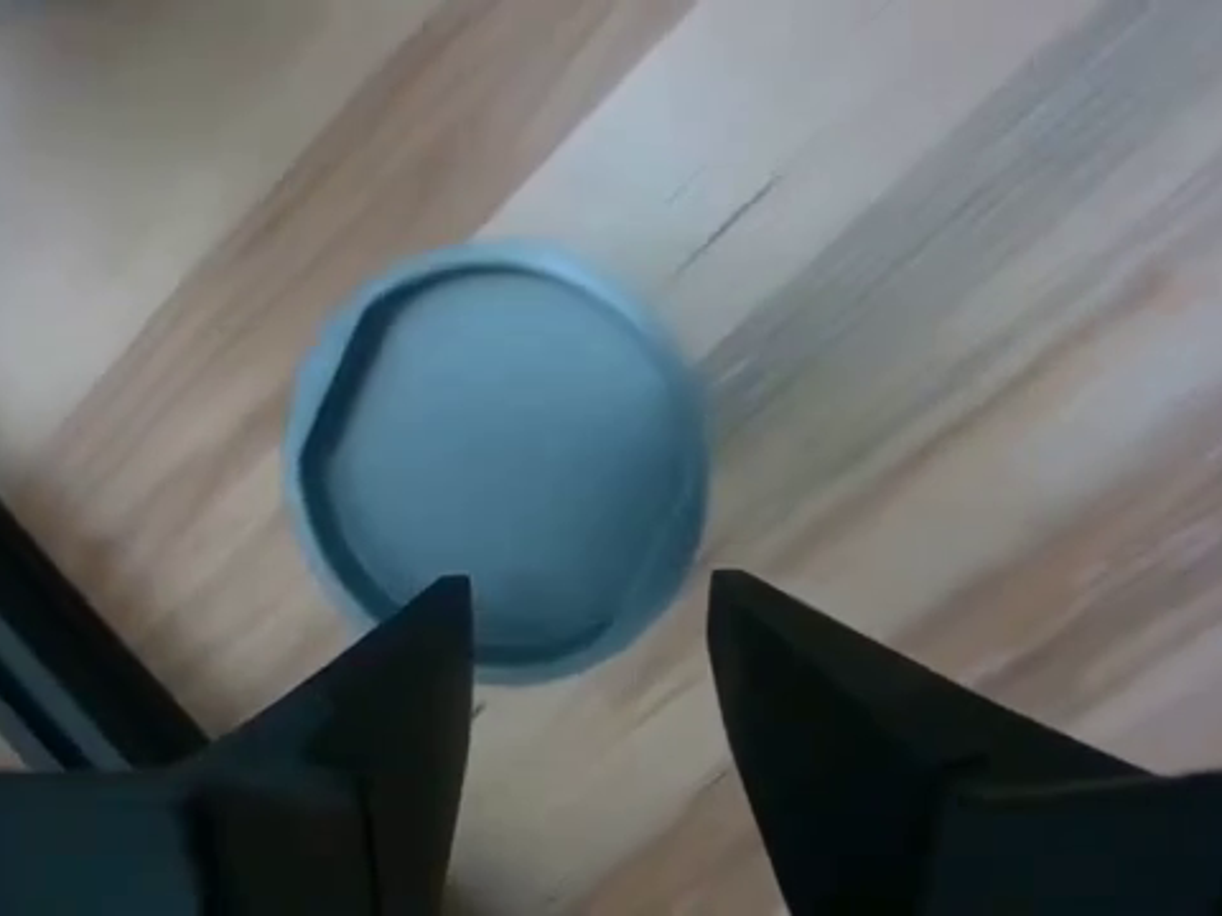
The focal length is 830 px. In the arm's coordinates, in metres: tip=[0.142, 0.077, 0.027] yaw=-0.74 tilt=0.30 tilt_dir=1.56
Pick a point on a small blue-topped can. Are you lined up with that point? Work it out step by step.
Small blue-topped can: at (492, 459)
Where the gripper would land: (604, 568)
Error right in the image ~ -0.018 m
Error up in the image ~ 0.017 m
Image right, in the arm's axes = (cos(yaw), sin(yaw)) = (cos(-0.74), sin(-0.74)) = (0.738, -0.674)
Image up, in the arm's axes = (-sin(yaw), cos(yaw)) = (0.674, 0.738)
Move = error right * image right + error up * image up = -0.018 * (0.738, -0.674) + 0.017 * (0.674, 0.738) = (-0.002, 0.025) m
New position = tip + move = (0.142, 0.077) + (-0.002, 0.025) = (0.140, 0.102) m
Length of the move = sqrt((-0.002)**2 + 0.025**2) = 0.025 m
Lined up (within 0.02 m)? 0.025 >= 0.02, so no
